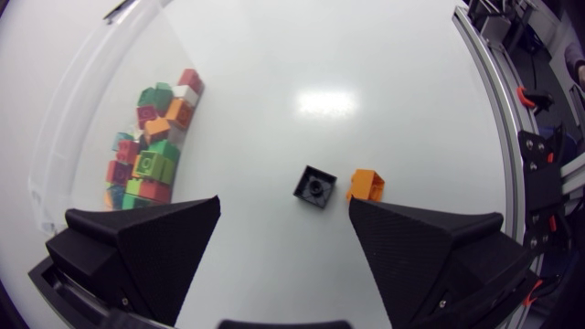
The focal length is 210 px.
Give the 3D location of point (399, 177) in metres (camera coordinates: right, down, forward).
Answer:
(0.121, 0.030, 0.191)

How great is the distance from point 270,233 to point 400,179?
0.15 meters

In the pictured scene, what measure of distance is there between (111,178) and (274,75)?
238 mm

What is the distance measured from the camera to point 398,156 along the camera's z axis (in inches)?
7.84

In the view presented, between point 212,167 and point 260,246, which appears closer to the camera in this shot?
point 260,246

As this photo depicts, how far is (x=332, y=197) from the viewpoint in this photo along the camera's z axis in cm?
20.1

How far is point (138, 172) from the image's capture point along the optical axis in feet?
0.61

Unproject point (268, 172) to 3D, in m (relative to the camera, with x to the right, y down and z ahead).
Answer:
(-0.017, 0.025, 0.226)

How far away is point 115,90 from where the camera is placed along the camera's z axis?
0.14 metres

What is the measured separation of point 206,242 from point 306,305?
151mm

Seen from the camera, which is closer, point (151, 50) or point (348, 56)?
point (151, 50)

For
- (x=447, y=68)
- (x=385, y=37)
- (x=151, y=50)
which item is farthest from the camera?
(x=385, y=37)

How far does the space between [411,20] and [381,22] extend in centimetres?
6.6

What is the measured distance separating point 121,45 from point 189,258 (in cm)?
18.2

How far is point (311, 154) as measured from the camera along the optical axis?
0.728 feet

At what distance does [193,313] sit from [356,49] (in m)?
0.42

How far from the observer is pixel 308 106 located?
244mm

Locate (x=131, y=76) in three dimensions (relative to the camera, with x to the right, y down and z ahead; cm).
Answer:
(-15.0, -7.2, 15.4)

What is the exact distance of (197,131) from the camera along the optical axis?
269 mm

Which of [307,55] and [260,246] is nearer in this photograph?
[260,246]

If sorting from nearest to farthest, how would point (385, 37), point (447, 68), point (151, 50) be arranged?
point (151, 50), point (447, 68), point (385, 37)

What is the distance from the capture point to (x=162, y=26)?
0.591 ft

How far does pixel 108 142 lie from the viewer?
0.14 meters
